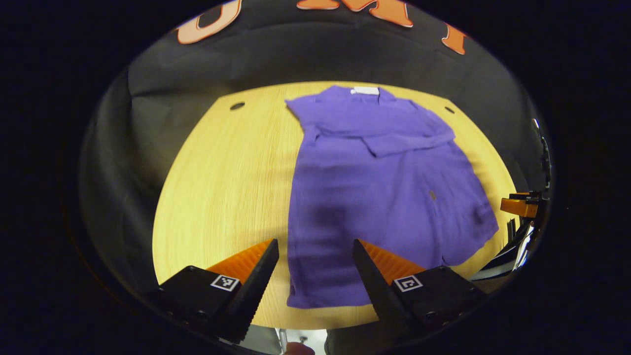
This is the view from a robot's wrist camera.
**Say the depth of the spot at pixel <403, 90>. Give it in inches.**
16.4 in

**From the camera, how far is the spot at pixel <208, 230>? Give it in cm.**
24.5 cm

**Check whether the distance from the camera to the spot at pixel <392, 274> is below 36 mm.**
no

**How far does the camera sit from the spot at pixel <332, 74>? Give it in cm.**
39.3 cm

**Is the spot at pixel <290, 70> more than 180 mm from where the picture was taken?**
yes

